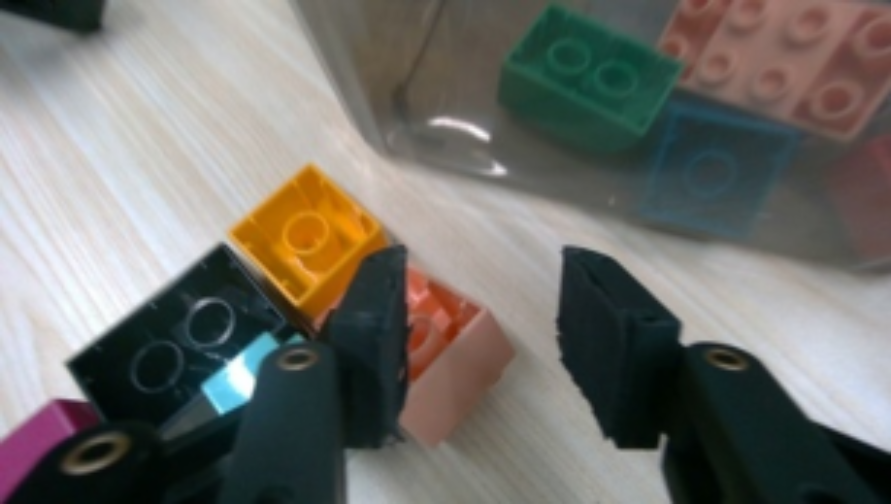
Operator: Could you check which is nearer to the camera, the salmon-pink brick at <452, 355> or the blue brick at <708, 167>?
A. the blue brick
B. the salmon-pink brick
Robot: B
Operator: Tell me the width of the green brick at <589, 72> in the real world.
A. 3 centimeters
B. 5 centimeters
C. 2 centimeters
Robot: B
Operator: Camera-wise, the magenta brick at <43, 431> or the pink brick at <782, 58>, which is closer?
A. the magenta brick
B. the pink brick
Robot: A
